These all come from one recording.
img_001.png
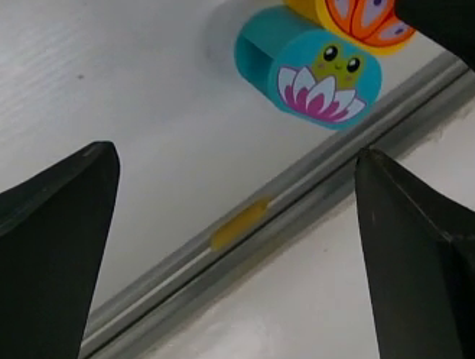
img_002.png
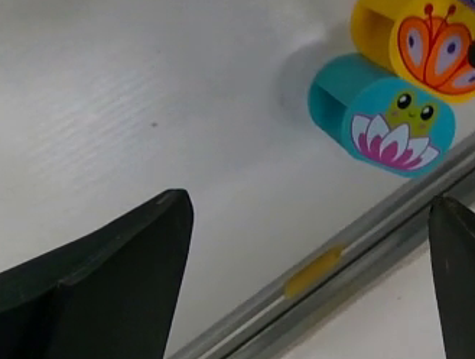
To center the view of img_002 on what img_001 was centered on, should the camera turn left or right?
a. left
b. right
b.

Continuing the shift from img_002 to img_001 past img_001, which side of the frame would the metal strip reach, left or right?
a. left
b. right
a.

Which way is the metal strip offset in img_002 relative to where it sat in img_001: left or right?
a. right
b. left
a.

